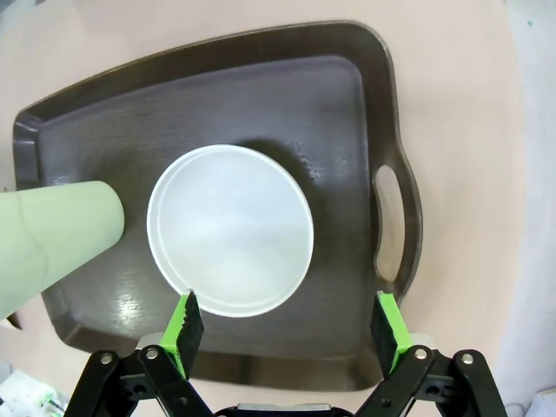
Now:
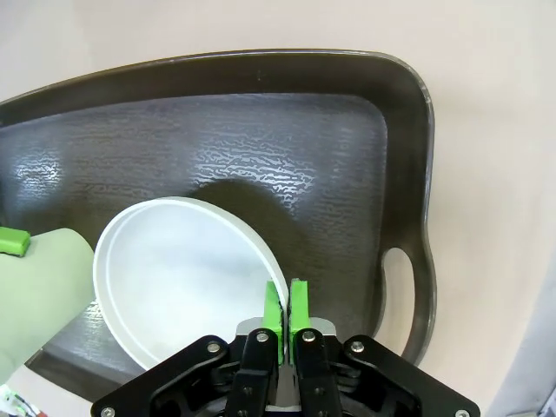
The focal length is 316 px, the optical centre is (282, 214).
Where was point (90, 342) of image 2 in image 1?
[131, 302]
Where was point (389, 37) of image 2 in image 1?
[355, 11]
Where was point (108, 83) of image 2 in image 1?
[144, 69]
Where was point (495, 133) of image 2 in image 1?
[452, 70]
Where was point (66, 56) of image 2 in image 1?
[103, 57]
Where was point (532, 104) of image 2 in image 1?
[482, 44]
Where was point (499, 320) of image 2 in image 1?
[492, 235]
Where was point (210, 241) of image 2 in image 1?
[234, 176]
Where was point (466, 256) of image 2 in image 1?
[447, 174]
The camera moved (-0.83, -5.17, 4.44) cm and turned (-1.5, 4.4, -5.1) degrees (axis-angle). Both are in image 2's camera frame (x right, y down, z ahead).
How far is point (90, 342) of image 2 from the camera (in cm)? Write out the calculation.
In image 1: (131, 302)
Lens distortion: too large to triangulate
Estimated depth: about 24.4 cm
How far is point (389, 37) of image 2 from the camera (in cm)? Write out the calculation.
In image 1: (355, 11)
Lens distortion: too large to triangulate
Estimated depth: about 15.4 cm
